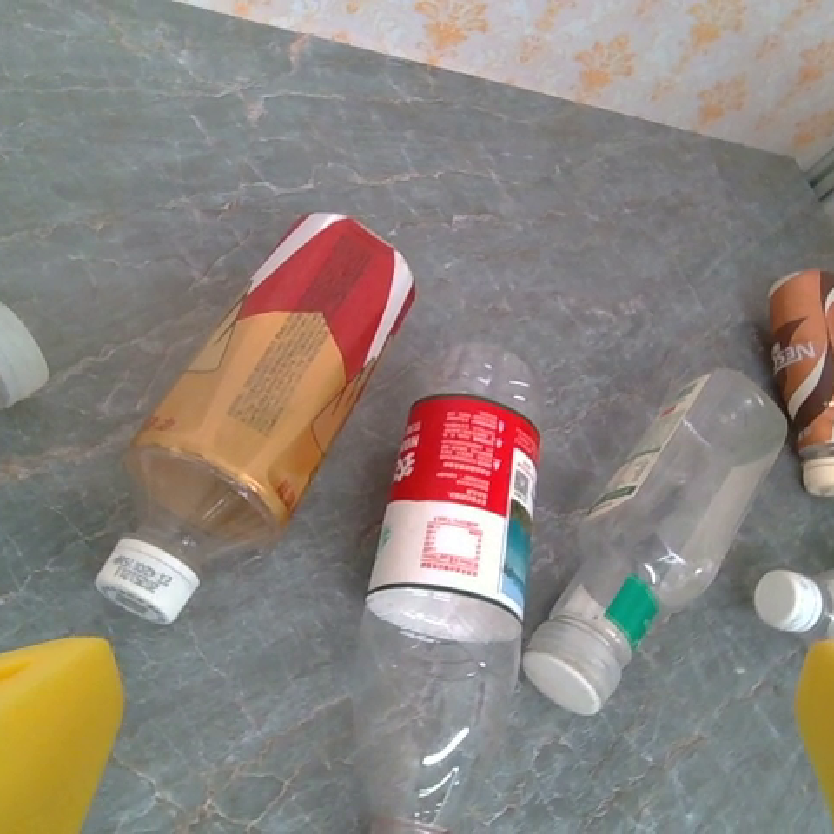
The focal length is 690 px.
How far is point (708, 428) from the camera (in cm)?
35.7
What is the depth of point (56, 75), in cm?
35.5
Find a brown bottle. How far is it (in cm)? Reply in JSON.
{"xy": [817, 355], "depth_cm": 47.4}
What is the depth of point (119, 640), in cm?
25.2
